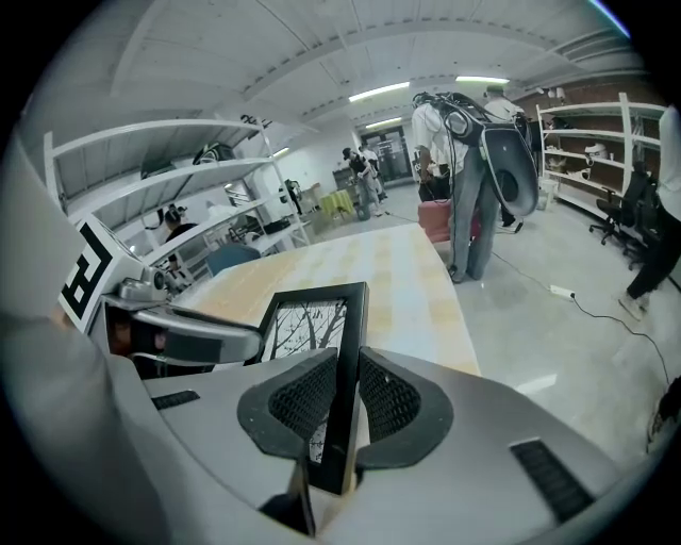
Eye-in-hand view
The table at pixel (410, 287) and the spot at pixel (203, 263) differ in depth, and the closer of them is the table at pixel (410, 287).
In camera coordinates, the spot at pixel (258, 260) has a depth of 53.6 cm.
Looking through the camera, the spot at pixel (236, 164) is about 112.5 cm away.
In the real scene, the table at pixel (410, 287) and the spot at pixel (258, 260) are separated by 52.7 cm, point to point.
